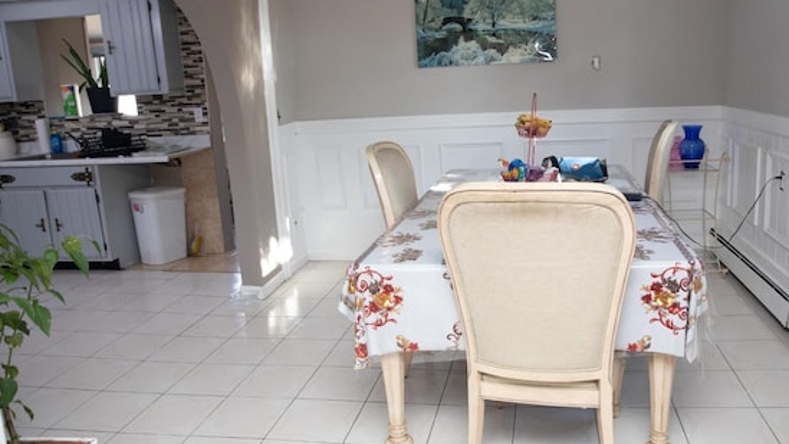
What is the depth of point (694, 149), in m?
3.822
